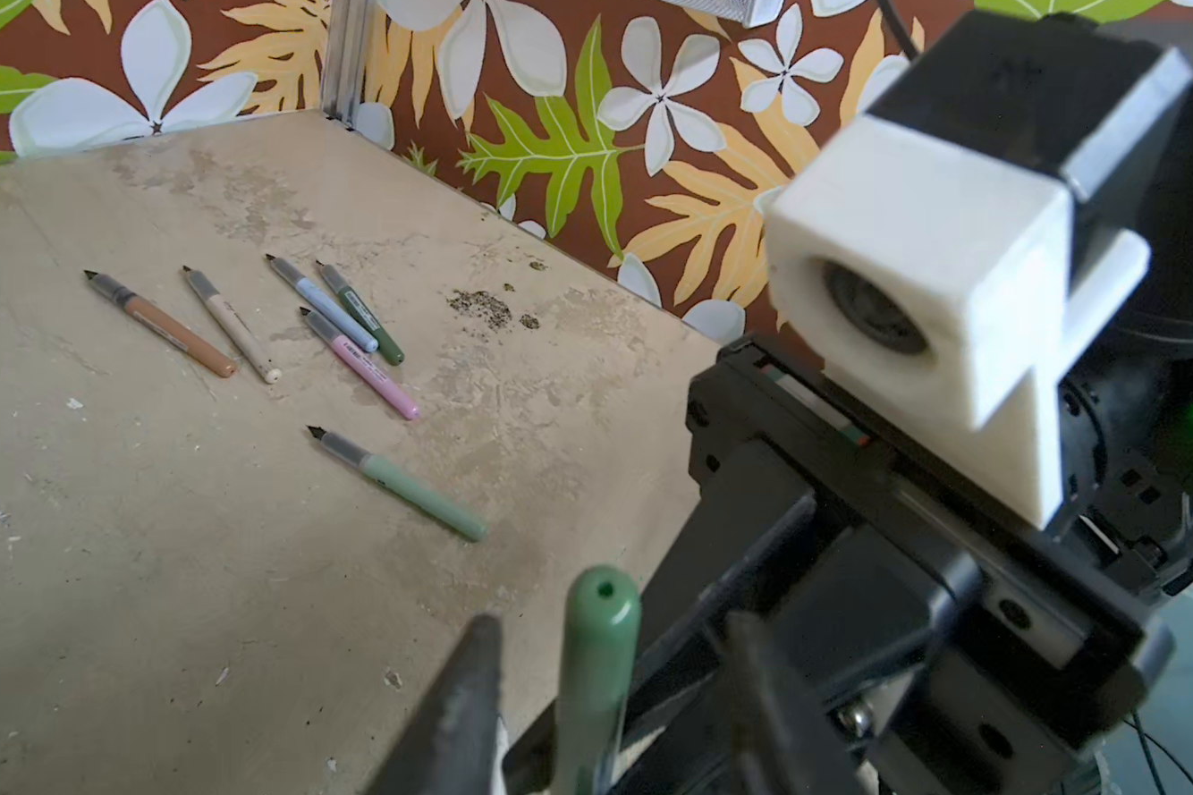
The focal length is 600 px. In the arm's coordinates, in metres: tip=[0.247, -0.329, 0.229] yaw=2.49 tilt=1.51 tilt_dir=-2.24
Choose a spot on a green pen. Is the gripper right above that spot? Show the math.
Green pen: pixel (351, 300)
Spot straight below the gripper: (549, 759)
Gap right in the image ≈ -0.136 m
Gap up in the image ≈ 0.344 m
Image right, in the arm's axes = (cos(yaw), sin(yaw)) = (cos(2.49), sin(2.49)) = (-0.795, 0.606)
Image up, in the arm's axes = (-sin(yaw), cos(yaw)) = (-0.606, -0.795)
Move = gap right × image right + gap up × image up = -0.136 × (-0.795, 0.606) + 0.344 × (-0.606, -0.795) = (-0.100, -0.356) m
Goal = tip + move = (0.247, -0.329) + (-0.100, -0.356) = (0.147, -0.685) m
Length of the move = √((-0.100)² + (-0.356)²) = 0.370 m
Lined up (within 0.02 m)? 0.370 ≥ 0.02, so no
